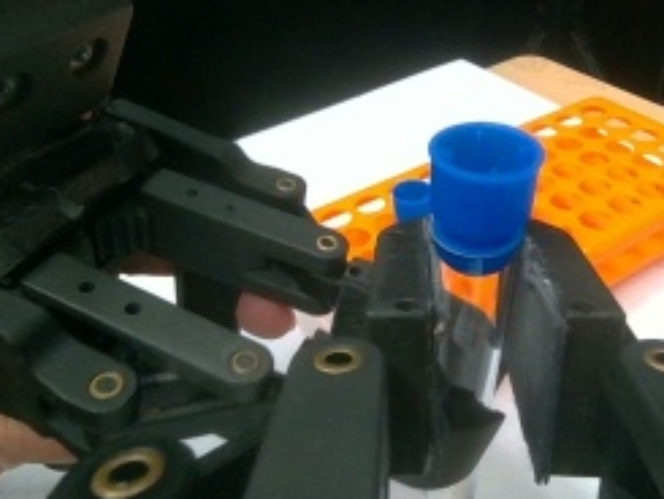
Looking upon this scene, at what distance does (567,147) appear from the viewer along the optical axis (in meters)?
0.37

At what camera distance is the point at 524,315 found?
0.08 metres

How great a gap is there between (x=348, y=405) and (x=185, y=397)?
5.7 cm

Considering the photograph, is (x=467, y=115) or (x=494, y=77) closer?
(x=467, y=115)

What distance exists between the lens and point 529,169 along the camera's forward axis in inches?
2.61

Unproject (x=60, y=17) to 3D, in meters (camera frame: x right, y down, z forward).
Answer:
(-0.050, -0.043, 0.117)

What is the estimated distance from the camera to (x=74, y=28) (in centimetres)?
11.7

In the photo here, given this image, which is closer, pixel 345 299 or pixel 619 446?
pixel 619 446

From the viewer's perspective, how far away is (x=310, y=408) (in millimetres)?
61

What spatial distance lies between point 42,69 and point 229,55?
3.325 ft

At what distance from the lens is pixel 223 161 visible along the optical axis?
0.15 meters

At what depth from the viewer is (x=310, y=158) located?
0.49 m

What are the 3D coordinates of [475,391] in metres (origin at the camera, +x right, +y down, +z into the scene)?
(0.027, 0.027, 0.110)

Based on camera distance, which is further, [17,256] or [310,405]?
[17,256]

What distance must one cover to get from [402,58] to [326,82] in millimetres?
218

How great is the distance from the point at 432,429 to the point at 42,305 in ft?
0.25

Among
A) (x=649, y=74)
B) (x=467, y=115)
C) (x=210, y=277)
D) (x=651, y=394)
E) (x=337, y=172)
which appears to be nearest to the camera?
(x=651, y=394)

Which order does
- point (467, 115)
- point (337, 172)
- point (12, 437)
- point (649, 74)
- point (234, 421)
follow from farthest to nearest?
point (649, 74), point (467, 115), point (337, 172), point (12, 437), point (234, 421)

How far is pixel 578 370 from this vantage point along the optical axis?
0.07m

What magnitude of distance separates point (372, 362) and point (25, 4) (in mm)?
95

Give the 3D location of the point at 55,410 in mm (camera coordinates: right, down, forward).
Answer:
(-48, 28, 110)

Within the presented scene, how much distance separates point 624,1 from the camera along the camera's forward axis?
53.26 inches
